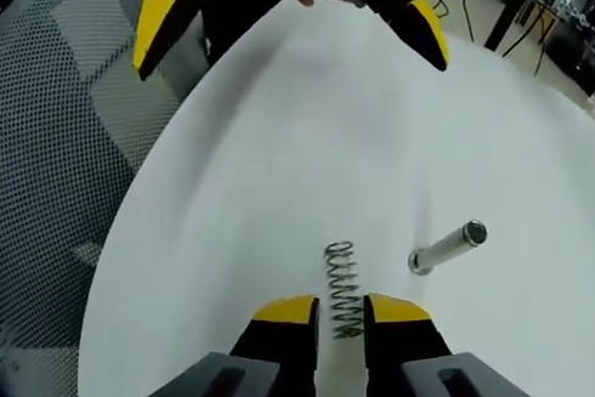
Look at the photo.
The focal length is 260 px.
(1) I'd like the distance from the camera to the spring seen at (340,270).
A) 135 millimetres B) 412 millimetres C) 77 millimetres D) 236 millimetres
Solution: A) 135 millimetres
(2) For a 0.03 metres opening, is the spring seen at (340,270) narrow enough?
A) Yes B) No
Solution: A) Yes
